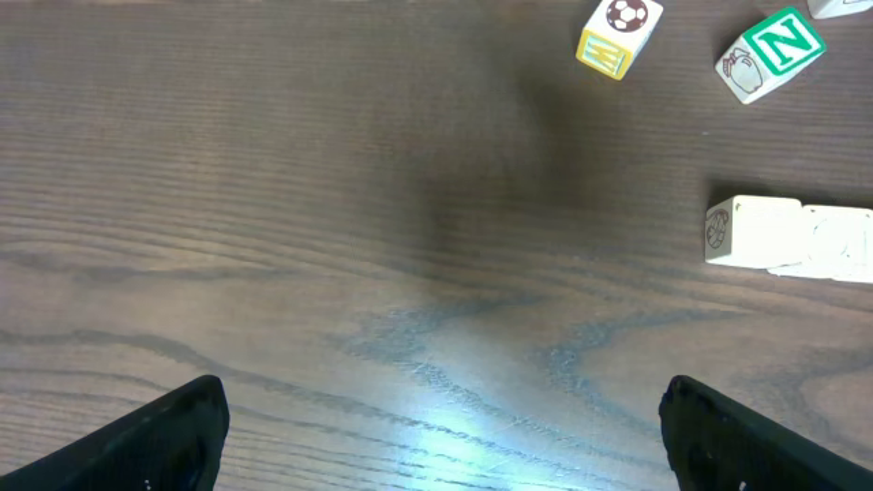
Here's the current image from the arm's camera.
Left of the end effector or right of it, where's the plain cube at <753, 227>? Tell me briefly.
Right, as far as I can tell.
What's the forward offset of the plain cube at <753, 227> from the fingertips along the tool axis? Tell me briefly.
118 millimetres along the approach axis.
